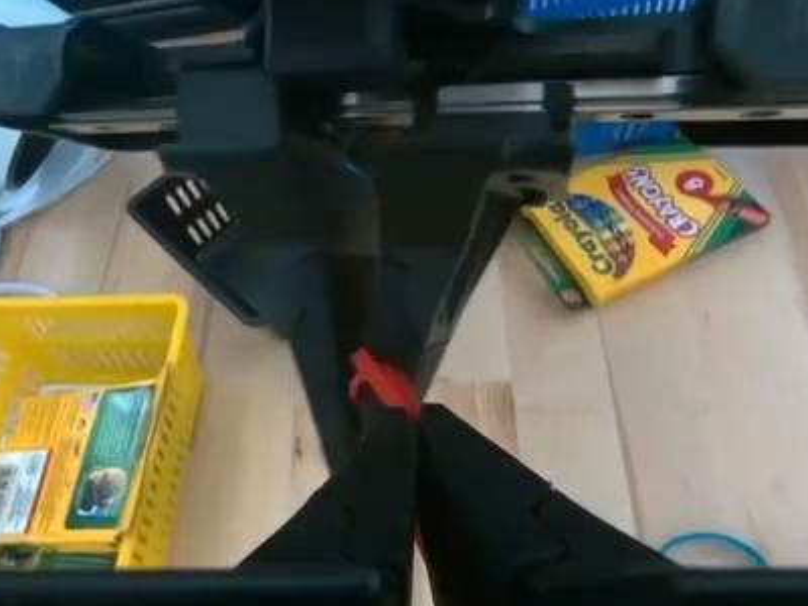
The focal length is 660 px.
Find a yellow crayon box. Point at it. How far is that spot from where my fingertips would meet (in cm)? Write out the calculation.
Where the fingertips would meet: at (420, 435), depth ≈ 11.0 cm
Yellow crayon box: at (653, 207), depth ≈ 32.9 cm
Forward = object depth - fingertip depth = 32.9 - 11.0 = 21.9 cm
Right of the fingertips ≈ 13.8 cm
Down from the fingertips ≈ -7.7 cm
Straight-line distance = sqrt(forward^2 + right^2 + down^2) = sqrt(21.9^2 + 13.8^2 + (-7.7)^2) = 27.0 cm
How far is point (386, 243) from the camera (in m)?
0.127
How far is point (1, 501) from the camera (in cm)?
29.3
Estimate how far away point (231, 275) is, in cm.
36.4
